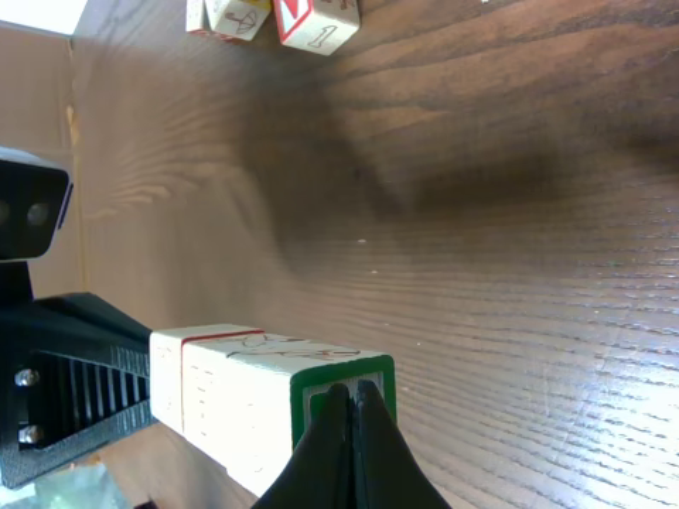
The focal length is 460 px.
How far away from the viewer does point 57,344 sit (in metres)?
0.166

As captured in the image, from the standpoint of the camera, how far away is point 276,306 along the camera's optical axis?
0.306 m

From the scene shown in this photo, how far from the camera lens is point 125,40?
0.554 m

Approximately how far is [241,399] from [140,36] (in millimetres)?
516

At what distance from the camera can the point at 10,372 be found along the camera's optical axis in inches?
6.45

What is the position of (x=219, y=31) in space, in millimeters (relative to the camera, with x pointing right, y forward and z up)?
(-78, 299, 146)

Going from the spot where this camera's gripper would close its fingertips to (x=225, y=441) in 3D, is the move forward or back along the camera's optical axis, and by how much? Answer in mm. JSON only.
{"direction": "forward", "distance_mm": 26}

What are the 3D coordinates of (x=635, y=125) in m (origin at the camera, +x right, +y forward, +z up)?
(0.088, 0.135, 0.038)

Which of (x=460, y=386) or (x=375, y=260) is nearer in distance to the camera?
(x=460, y=386)

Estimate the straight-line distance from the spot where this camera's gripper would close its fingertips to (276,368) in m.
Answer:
0.021

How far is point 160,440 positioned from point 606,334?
0.531 m

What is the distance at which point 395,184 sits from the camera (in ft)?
0.701

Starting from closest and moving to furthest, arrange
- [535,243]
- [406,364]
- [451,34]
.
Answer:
[535,243] → [451,34] → [406,364]

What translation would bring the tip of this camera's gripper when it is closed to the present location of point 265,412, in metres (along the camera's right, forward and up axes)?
(-0.017, 0.012, -0.002)

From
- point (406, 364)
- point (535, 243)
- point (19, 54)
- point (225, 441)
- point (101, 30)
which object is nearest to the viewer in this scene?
point (225, 441)

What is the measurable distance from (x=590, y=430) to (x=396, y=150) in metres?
0.135

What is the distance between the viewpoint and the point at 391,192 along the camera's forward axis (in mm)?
216

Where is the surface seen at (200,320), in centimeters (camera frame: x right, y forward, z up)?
(-12.5, 41.3, -5.9)

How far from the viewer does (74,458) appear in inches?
6.65

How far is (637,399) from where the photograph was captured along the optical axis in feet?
0.456

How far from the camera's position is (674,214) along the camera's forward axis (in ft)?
0.422

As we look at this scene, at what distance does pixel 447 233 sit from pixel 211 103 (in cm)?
25.8

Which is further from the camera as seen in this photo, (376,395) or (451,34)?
(451,34)

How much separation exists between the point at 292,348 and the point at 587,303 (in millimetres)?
97

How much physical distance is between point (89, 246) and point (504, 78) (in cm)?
79.9

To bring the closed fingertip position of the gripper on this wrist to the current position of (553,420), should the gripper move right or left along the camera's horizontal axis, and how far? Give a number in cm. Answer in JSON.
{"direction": "right", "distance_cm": 7.5}

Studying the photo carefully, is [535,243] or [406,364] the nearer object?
[535,243]
